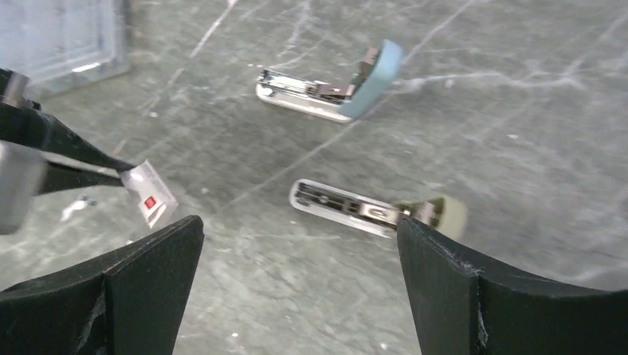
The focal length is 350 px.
1. Can you tell how far the spot at pixel [150, 297] is from the camera, in cm?
10 centimetres
2. Can you see whether the spot at pixel [88, 269] or the cream-tipped stapler at [367, 210] is farther from the camera?
the cream-tipped stapler at [367, 210]
3. Report the point-to-point distance between the blue-tipped stapler at [331, 87] and the cream-tipped stapler at [367, 210]. (in cm)
12 centimetres
4. Which is at less depth: the spot at pixel [107, 46] or the spot at pixel [239, 336]?
the spot at pixel [239, 336]
5. depth from camera for the blue-tipped stapler at [331, 87]
(in cm)
31 centimetres
6. Which one is closer to the lens, the spot at pixel [64, 214] or the spot at pixel [612, 79], in this image?
the spot at pixel [612, 79]
